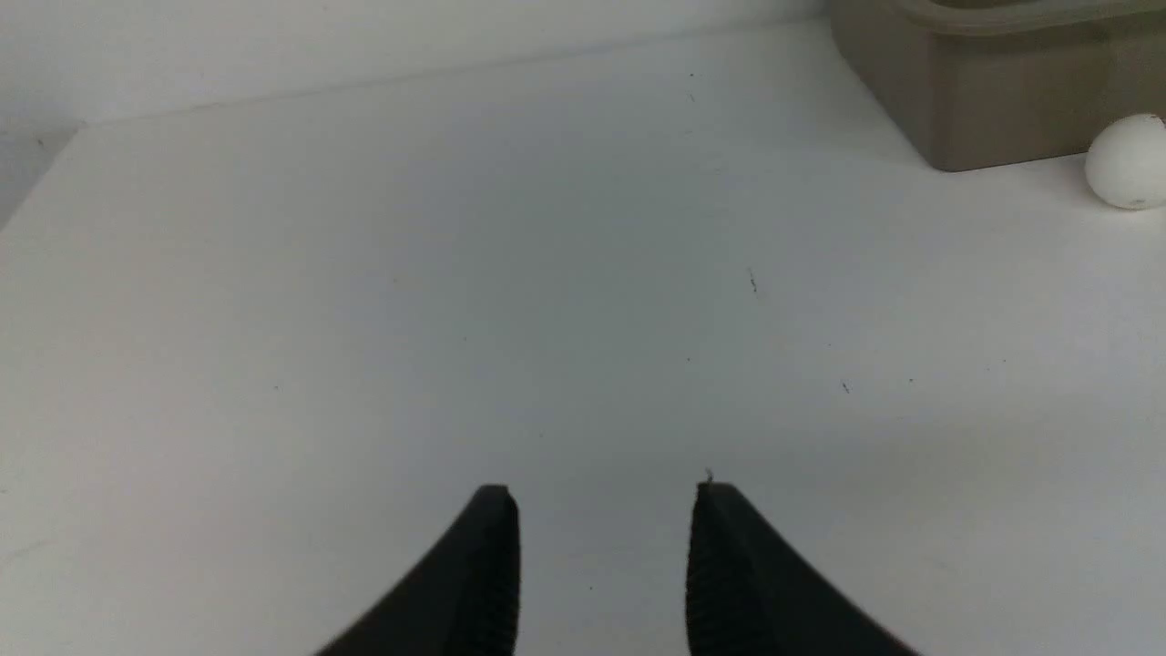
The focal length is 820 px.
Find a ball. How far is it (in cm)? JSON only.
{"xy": [1127, 153], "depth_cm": 34.5}
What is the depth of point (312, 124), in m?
0.521
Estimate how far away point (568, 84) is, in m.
0.521
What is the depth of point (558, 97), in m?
0.510
